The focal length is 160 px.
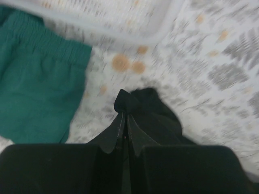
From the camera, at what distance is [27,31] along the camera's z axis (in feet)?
1.011

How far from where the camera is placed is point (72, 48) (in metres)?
0.314

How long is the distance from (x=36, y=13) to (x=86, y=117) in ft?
0.784

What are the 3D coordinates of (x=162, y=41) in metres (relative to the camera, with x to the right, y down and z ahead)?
(0.077, -0.121, 0.334)

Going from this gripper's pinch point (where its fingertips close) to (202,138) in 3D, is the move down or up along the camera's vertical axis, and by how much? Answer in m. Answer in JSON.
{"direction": "down", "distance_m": 0.064}

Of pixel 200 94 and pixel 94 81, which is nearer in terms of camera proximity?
pixel 200 94

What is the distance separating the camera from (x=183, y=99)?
32.8 centimetres

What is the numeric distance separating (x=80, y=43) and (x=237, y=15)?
32.2 cm

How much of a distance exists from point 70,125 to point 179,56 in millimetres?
283

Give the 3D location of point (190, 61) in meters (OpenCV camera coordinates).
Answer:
(0.132, -0.076, 0.327)

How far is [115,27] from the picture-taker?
1.138 ft

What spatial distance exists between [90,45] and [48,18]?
128 mm

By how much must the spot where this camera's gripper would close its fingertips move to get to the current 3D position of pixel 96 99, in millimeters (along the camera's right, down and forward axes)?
(-64, -16, 201)

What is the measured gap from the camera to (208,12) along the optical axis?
324 mm

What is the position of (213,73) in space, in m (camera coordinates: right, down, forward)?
(0.177, -0.050, 0.321)

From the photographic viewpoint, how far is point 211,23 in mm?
323

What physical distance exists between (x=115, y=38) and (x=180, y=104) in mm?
196

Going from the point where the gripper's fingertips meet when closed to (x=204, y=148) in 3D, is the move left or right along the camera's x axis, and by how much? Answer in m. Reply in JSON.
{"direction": "right", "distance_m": 0.018}

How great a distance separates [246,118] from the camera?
312 mm

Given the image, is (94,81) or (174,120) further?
(94,81)

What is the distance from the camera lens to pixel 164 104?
0.332m

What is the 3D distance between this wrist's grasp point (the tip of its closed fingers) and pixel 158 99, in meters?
0.194

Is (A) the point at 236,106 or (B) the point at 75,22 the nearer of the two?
(A) the point at 236,106

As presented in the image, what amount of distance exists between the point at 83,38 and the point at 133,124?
304mm

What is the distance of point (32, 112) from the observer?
1.063 ft
